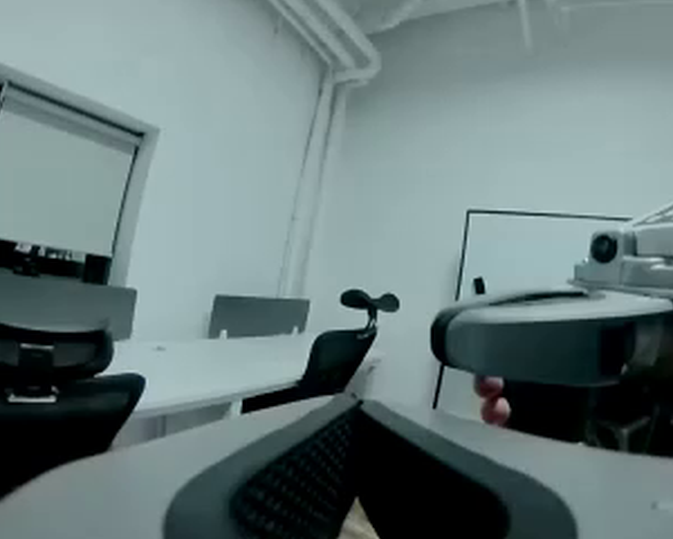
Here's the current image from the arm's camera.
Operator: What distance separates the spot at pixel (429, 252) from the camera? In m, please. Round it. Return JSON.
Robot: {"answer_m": 2.1}
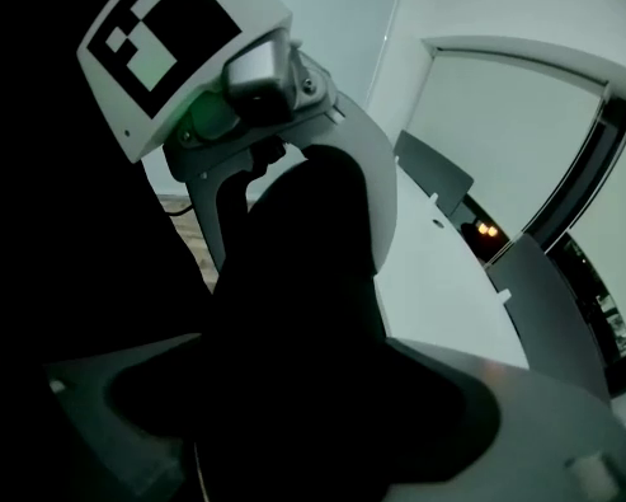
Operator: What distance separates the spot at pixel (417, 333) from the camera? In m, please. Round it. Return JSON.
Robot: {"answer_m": 0.5}
